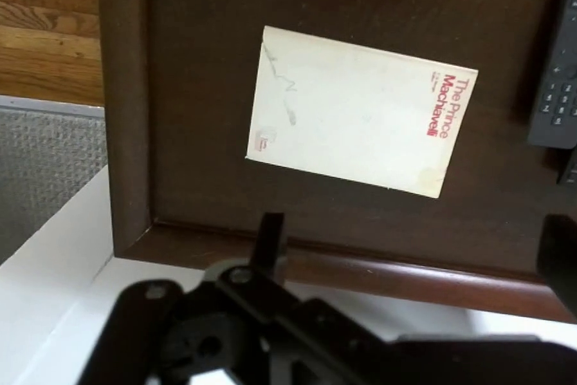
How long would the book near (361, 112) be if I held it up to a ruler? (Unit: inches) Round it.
Around 7 inches, longest side.
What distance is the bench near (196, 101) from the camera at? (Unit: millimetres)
436 millimetres, roughly.
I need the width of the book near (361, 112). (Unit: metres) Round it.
Approximately 0.13 metres.
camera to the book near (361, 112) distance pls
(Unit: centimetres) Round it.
About 43 centimetres from the camera.
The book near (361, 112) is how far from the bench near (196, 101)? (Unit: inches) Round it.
6 inches or so.
